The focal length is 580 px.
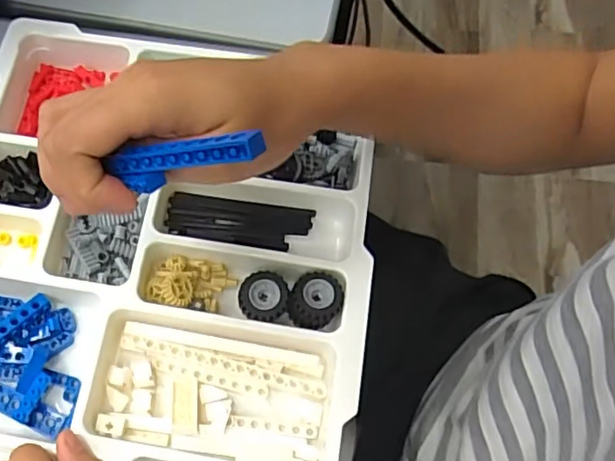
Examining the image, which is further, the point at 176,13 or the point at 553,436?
the point at 176,13

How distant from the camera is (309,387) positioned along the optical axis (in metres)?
0.34

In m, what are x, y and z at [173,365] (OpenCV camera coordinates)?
(-0.082, 0.082, 0.335)

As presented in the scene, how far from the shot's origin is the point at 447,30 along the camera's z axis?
4.574 ft

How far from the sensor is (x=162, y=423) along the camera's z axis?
31.8 centimetres

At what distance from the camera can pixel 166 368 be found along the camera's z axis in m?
0.34

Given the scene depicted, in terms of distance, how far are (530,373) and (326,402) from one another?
0.427ft

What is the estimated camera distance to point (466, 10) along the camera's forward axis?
1.41 metres

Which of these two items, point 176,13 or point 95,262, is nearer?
point 95,262

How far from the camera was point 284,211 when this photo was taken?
0.39 meters

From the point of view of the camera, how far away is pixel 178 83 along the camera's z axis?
250 millimetres

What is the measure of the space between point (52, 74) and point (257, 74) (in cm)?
21.9

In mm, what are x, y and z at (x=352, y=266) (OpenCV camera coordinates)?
(23, 24, 358)

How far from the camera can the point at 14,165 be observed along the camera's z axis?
1.210ft

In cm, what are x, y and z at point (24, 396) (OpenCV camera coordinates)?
(-17.1, 10.0, 31.8)

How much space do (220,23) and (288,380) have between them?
13.57 inches

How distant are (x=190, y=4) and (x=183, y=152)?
13.25 inches

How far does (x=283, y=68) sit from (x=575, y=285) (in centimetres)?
20.9

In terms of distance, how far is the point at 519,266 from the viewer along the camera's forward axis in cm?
112.9

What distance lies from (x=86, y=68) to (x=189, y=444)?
0.28m
